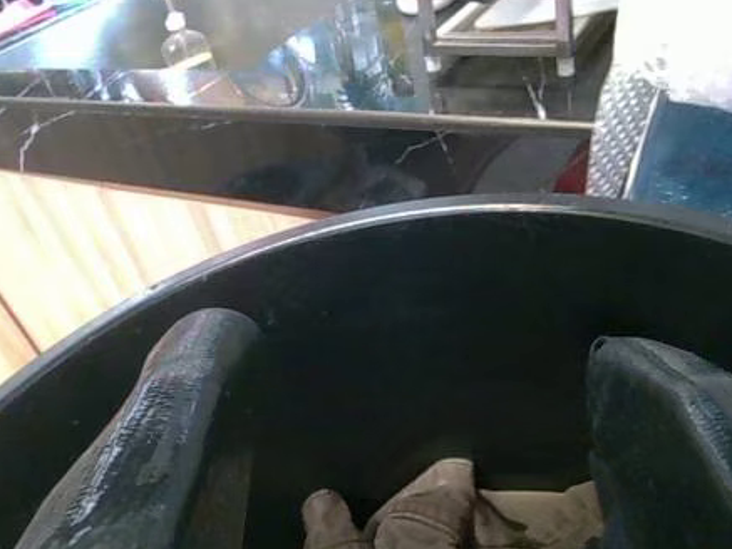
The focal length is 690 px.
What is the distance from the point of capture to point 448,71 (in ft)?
1.74

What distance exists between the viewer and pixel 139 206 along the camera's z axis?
2.613ft

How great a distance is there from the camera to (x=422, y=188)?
1.728 feet

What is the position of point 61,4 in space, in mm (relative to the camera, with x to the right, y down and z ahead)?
(-501, -445, 1110)

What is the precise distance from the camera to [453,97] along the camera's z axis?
0.49 metres

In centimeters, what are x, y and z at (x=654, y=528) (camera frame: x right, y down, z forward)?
(3.4, 3.0, 7.9)

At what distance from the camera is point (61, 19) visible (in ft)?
3.36

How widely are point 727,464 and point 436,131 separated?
0.44 meters

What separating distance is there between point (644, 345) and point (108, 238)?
869 millimetres

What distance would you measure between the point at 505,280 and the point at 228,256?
103mm

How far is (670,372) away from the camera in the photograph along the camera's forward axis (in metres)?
0.08

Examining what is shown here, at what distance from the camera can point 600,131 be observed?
368 millimetres

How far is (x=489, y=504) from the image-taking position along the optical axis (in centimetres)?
29.9

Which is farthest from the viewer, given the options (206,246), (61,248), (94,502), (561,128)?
(61,248)

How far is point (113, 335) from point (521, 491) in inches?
7.32

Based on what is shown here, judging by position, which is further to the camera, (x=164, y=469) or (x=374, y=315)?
(x=374, y=315)

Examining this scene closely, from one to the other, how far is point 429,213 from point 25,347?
3.666ft

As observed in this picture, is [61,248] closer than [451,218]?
No

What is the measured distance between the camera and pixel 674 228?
0.666 ft

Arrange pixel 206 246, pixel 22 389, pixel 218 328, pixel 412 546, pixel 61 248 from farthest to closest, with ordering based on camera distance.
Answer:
pixel 61 248, pixel 206 246, pixel 412 546, pixel 22 389, pixel 218 328

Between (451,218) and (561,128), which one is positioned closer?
(451,218)

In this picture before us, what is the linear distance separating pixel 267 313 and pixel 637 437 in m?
0.19

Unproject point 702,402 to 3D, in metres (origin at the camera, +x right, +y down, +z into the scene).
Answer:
(0.036, 0.014, 0.072)
